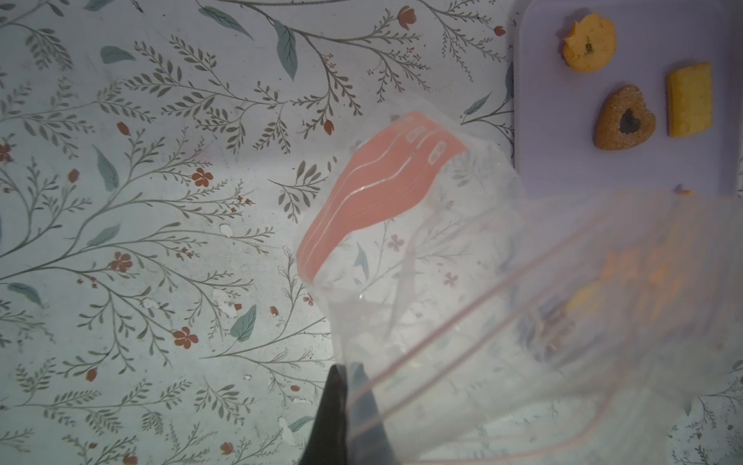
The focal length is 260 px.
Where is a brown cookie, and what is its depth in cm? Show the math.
Position in the image: (625, 126)
Edges: (607, 99), (634, 146)
Size in pixels = √((634 - 607)² + (146 - 99)²) = 54 px
Physical size ≈ 4.4 cm
Distance from the camera = focal length · physical size / size in pixels = 260 · 4.4 / 54 = 21.2 cm
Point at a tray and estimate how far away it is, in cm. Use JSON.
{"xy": [548, 121], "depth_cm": 22.0}
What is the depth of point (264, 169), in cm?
20.7
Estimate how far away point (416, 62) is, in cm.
20.7
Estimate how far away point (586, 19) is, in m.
0.202
